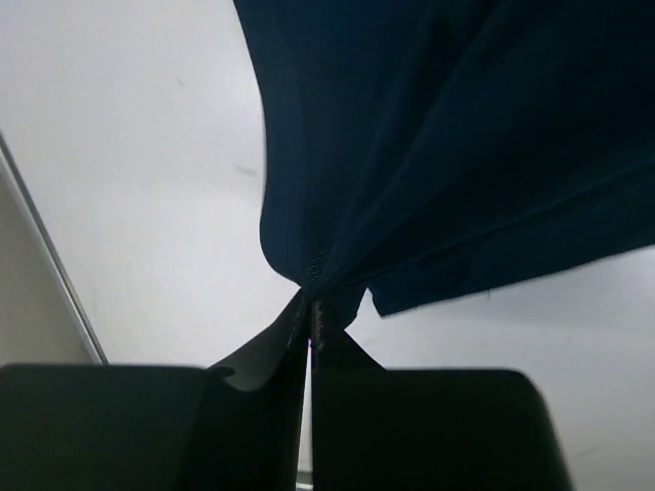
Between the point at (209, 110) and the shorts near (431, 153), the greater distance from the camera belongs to the point at (209, 110).
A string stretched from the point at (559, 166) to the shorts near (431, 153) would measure 4.7 cm.
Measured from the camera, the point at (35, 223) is 29.5 cm away.
